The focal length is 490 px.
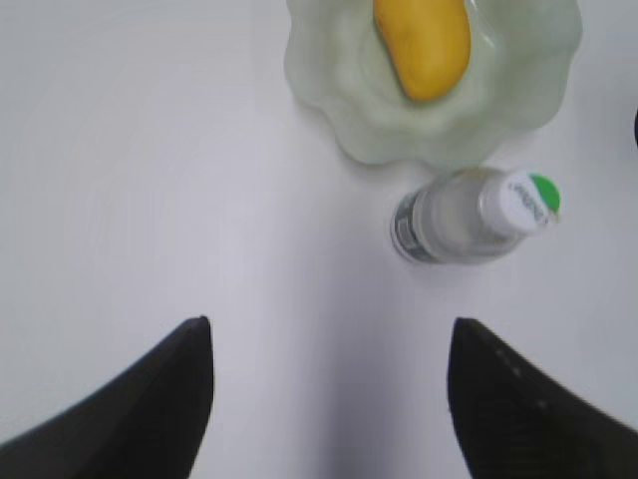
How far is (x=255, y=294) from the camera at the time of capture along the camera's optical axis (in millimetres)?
371

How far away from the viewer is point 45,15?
382 millimetres

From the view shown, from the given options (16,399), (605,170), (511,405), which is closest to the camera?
(511,405)

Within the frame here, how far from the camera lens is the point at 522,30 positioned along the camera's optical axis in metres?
0.37

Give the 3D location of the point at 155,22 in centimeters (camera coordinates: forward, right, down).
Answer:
(38.6, -12.8, -15.6)

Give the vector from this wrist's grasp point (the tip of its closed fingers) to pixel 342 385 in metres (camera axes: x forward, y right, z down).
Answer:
(0.248, 0.015, 0.087)

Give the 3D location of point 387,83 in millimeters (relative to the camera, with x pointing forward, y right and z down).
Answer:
(388, 54, -110)

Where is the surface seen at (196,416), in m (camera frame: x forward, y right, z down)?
(0.107, -0.026, 0.042)

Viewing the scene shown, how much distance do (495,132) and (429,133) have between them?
51mm

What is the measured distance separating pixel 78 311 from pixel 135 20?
0.743 feet

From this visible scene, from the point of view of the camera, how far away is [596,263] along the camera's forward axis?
1.265 feet

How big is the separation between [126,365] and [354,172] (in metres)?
0.22

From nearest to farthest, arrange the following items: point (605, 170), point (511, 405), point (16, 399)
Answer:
1. point (511, 405)
2. point (16, 399)
3. point (605, 170)

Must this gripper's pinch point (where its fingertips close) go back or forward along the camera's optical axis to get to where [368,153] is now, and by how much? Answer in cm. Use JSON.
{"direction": "forward", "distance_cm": 23.2}

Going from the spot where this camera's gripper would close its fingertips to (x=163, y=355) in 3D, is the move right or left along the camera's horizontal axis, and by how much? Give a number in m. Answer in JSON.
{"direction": "left", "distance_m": 0.033}

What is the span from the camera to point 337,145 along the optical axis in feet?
1.26

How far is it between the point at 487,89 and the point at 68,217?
0.34 metres

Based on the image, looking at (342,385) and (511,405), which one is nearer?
(511,405)

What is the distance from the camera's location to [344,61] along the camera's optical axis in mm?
384

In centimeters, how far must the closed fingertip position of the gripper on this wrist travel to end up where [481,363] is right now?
3.8

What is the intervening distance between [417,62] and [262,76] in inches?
4.71

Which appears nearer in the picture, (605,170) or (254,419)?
(254,419)

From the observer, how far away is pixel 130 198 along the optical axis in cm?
37.3

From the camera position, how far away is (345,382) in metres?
0.37

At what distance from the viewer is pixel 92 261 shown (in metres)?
0.37

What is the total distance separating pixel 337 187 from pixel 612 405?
0.27 metres

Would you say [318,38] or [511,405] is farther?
[318,38]
